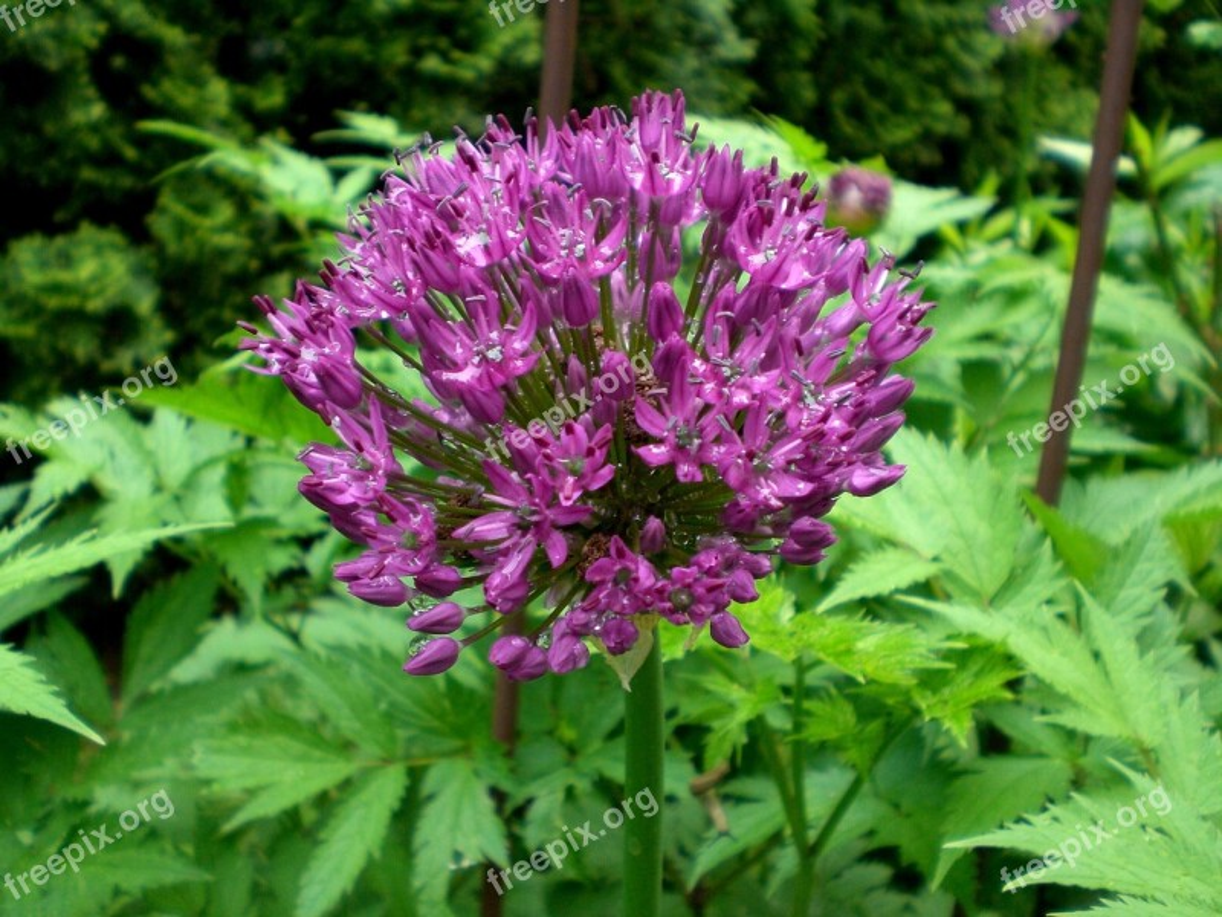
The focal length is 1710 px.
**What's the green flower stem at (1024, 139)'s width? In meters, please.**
0.007 meters

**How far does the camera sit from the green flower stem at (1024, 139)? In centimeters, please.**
77.8 centimeters

